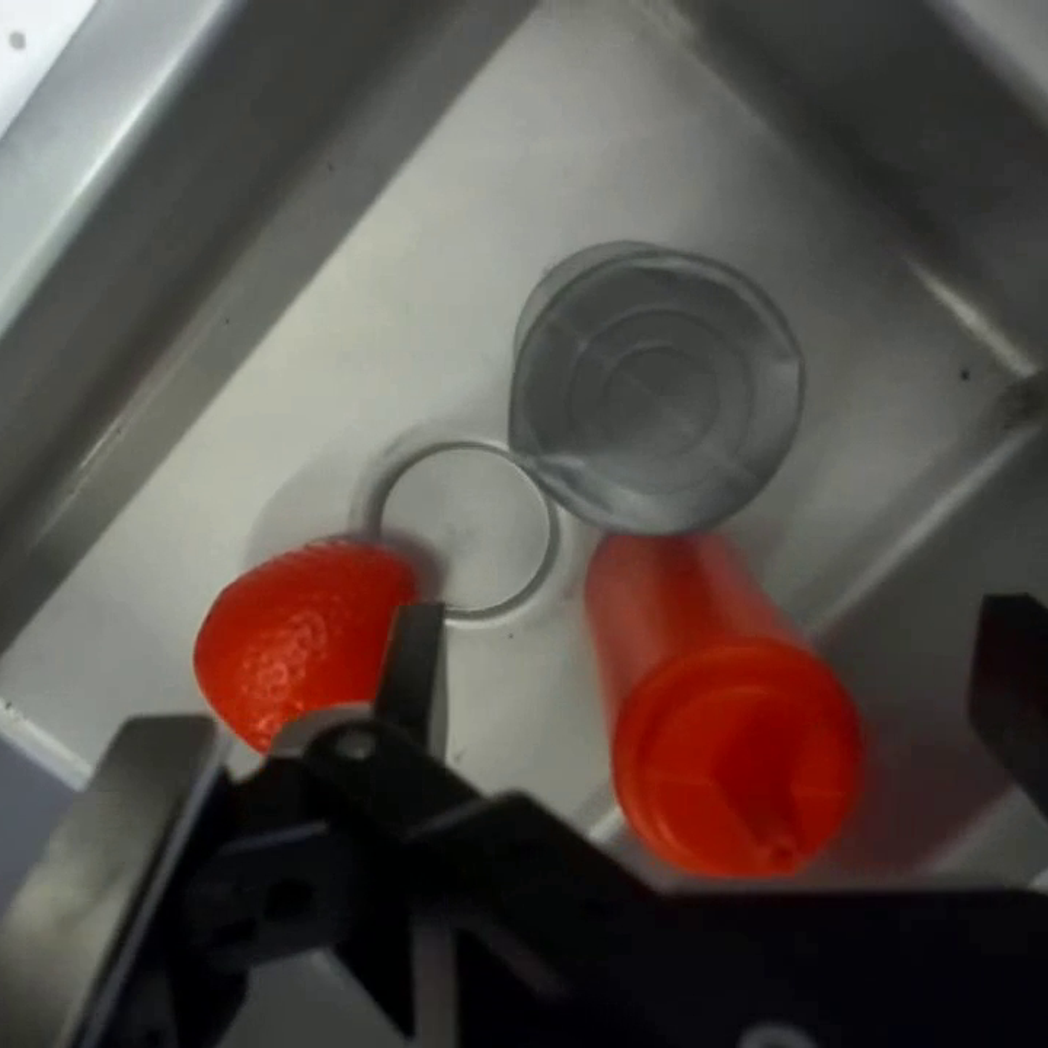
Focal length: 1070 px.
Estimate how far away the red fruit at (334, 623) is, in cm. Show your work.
True size ≈ 4.6 cm
Endpoints: (200, 688), (416, 585)
Size in pixels = √((416 − 200)² + (688 − 585)²) = 239 px
Distance from the camera = focal length × true size ÷ size in pixels = 1070 × 4.6 ÷ 239 = 20.6 cm
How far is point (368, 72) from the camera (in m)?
0.195
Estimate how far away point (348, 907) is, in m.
0.116
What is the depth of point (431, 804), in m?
0.104
